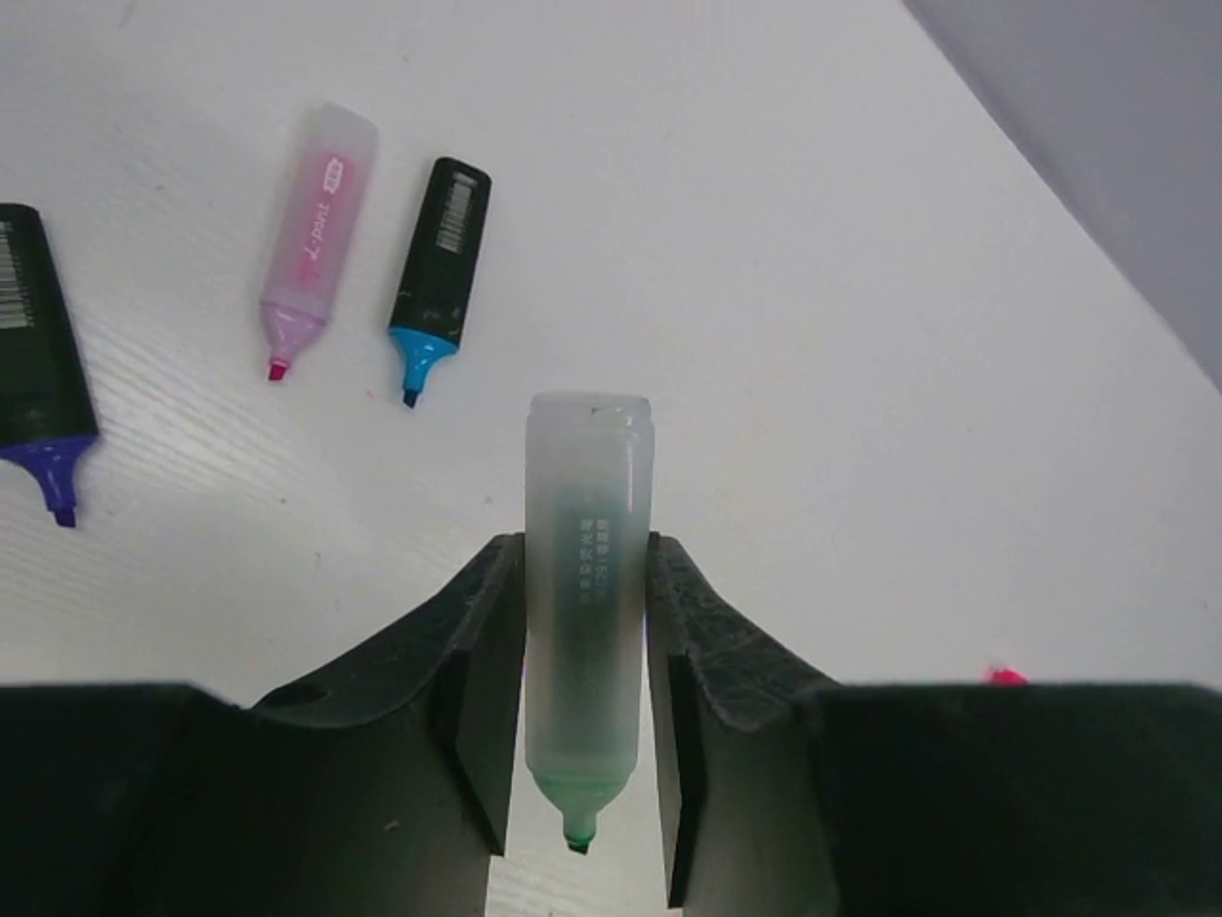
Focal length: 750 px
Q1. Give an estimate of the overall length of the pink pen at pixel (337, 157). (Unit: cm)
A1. roughly 10.6 cm

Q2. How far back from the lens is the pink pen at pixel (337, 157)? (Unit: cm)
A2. roughly 26.9 cm

